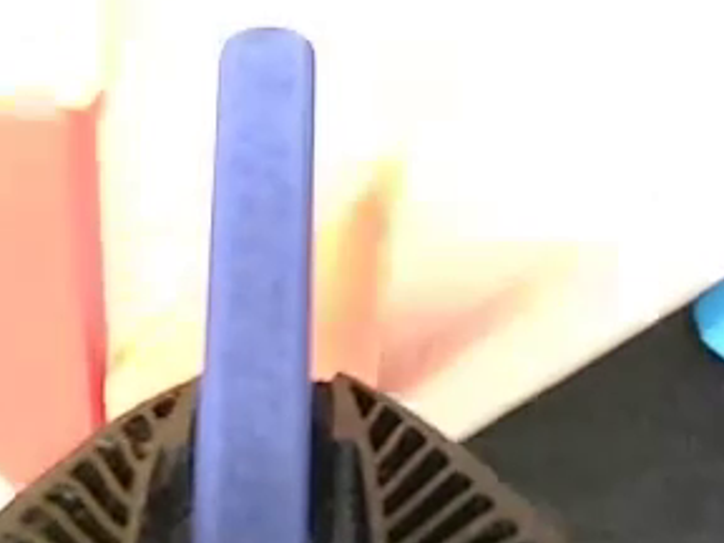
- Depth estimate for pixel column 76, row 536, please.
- 4.0in
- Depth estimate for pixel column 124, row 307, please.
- 5.9in
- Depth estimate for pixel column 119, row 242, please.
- 5.7in
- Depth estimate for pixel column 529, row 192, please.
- 5.4in
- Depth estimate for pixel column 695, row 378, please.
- 5.9in
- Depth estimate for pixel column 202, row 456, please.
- 4.5in
